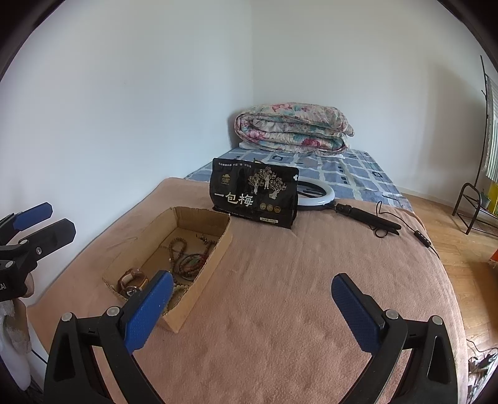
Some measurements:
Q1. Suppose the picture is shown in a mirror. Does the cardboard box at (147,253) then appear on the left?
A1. no

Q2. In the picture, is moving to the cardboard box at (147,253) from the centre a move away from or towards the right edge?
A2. away from

